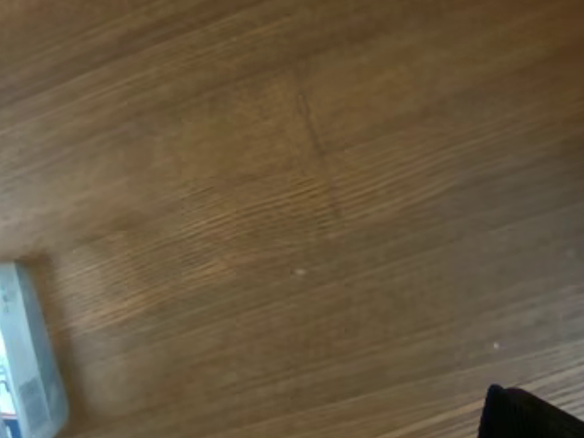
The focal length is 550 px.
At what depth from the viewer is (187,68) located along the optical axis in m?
0.333

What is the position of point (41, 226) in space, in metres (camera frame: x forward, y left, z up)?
(0.333, 0.158, -0.005)

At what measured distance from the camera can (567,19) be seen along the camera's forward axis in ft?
1.097

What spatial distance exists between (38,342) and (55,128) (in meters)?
0.133

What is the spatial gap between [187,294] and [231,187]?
0.232ft

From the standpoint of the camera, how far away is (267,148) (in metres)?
0.333

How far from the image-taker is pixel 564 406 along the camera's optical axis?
33.5 cm

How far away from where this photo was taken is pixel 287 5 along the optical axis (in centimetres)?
33.3

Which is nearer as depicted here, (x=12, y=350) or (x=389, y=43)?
(x=12, y=350)

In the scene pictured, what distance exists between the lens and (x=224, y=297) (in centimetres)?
33.3

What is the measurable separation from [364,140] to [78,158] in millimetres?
176

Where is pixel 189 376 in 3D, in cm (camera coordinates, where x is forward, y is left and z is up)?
(33.3, 6.3, -9.6)

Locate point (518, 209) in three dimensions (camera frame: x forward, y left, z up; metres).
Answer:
(0.335, -0.130, 0.006)

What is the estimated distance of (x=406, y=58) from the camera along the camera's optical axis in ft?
1.095

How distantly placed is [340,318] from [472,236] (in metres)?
0.091

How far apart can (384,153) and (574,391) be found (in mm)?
174

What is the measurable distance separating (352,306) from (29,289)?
0.198 meters

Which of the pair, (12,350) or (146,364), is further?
(146,364)

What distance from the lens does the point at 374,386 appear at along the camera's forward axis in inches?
13.17

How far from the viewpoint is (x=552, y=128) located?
0.335 metres

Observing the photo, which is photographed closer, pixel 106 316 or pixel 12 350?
pixel 12 350
